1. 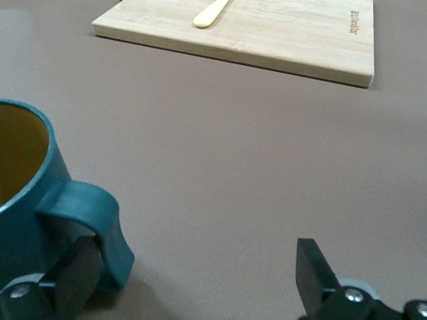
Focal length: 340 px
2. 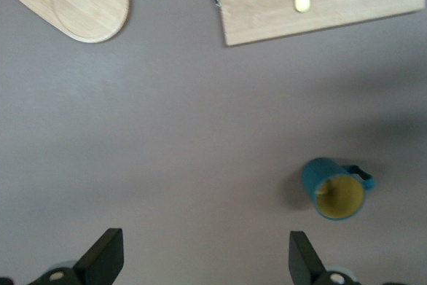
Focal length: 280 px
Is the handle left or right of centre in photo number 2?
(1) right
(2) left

1

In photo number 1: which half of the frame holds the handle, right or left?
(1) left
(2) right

1

